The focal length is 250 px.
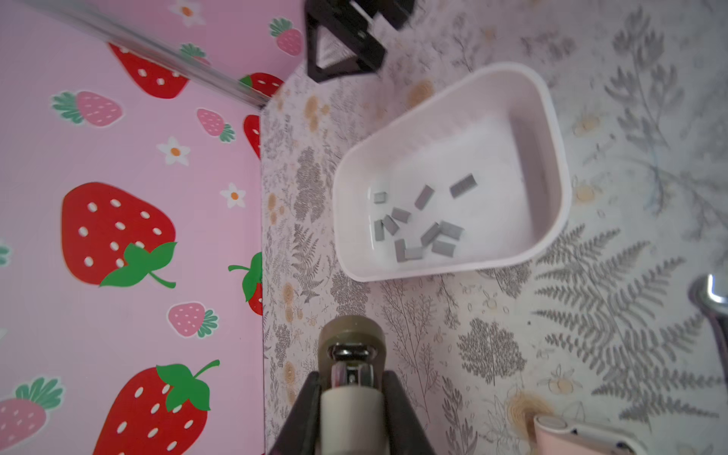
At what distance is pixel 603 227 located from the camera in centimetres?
21.1

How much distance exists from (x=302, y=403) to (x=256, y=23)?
2.285ft

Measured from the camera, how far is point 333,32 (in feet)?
0.571

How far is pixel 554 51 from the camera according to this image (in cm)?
24.3

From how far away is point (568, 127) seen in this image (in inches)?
9.10

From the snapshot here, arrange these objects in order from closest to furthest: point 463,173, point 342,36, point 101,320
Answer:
point 342,36 < point 463,173 < point 101,320

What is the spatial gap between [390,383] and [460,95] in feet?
0.844

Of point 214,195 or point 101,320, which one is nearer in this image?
point 101,320

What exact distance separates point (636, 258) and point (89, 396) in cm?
73.3

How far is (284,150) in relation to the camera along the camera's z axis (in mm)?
595

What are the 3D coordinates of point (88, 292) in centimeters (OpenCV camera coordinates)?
(-46.3, 8.7, 44.3)

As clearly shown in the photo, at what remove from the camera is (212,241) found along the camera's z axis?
1.959 ft

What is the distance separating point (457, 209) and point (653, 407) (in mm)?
207

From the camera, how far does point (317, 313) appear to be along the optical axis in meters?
0.464

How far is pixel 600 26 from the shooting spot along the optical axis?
0.728ft

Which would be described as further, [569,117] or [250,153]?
[250,153]

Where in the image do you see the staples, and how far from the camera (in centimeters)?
[432, 234], 30.8 centimeters

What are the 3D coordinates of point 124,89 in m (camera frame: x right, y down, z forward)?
(-0.479, -0.293, 0.534)
